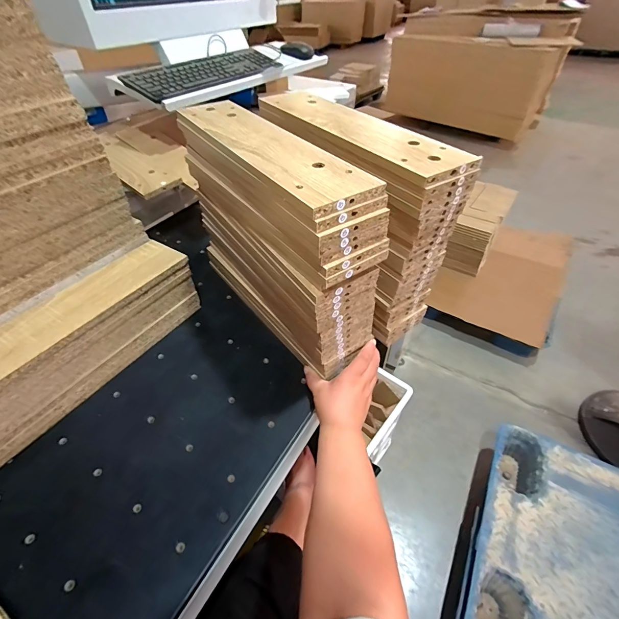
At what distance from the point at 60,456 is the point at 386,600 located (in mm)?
424

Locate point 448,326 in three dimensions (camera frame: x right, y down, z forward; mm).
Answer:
(728, 87, 1760)

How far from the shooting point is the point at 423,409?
1434 mm

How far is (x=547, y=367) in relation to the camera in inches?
60.65

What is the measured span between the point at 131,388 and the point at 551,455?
1292mm

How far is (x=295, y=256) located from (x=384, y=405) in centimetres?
92.3

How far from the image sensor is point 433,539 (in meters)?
1.156

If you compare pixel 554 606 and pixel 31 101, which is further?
pixel 554 606

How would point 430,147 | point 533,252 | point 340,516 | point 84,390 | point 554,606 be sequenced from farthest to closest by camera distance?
point 533,252
point 554,606
point 84,390
point 430,147
point 340,516

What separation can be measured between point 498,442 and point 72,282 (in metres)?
1.337

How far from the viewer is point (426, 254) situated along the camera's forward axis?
45.6cm

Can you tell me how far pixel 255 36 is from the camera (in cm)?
115.0

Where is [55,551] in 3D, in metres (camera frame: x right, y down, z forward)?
(-0.277, 0.264, 0.367)

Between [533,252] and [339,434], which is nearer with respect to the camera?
[339,434]

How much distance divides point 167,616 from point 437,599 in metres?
1.066

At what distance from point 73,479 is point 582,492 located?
1.359 meters

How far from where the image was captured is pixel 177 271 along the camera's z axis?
1.830 ft

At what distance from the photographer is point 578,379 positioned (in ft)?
4.809

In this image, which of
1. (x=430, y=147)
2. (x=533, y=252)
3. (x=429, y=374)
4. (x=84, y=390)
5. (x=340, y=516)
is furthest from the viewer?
(x=533, y=252)

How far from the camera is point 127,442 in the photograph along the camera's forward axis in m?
0.452

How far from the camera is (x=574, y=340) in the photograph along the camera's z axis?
1.620 m

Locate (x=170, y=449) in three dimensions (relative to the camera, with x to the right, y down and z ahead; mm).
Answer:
(-185, 186, 447)

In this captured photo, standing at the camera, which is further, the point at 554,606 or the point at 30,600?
the point at 554,606
